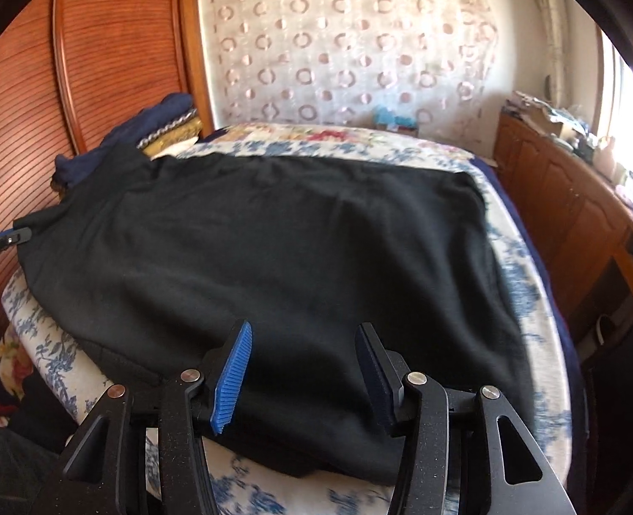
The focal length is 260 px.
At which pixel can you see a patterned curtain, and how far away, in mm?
(343, 64), 1554 mm

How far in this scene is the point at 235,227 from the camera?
0.23 meters

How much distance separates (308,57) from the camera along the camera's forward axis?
155.9cm

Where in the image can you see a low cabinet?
[563,199]

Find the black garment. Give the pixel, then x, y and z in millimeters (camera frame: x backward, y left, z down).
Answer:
(267, 250), at (-204, 38, -6)

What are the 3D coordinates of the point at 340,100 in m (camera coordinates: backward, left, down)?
(-1.769, -0.202, -1.219)

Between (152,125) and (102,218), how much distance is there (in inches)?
8.00

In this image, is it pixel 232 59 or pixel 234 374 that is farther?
pixel 232 59

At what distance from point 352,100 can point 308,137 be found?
0.90m

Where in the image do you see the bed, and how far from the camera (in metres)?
[517,250], 0.204 metres

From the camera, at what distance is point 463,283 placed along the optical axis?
155 millimetres

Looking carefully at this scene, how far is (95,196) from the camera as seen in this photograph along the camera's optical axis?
0.812 ft

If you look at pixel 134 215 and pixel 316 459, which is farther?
pixel 134 215

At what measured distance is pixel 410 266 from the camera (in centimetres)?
16.8

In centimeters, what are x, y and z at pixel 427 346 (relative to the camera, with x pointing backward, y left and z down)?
(-13.0, -6.2, 4.9)

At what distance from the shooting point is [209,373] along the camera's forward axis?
0.07 meters

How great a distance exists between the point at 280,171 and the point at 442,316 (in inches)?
9.70

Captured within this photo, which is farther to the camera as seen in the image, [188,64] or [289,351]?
[188,64]

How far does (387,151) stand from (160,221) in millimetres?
332

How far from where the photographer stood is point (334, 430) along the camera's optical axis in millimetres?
96

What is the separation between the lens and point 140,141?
1.074ft
